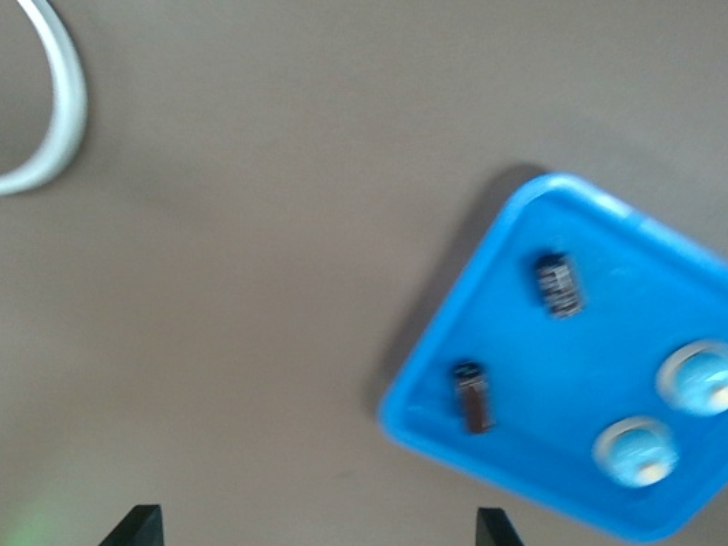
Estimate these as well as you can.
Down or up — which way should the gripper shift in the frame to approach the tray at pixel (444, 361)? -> up
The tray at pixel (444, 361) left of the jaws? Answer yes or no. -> no
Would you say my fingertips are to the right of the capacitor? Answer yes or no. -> no
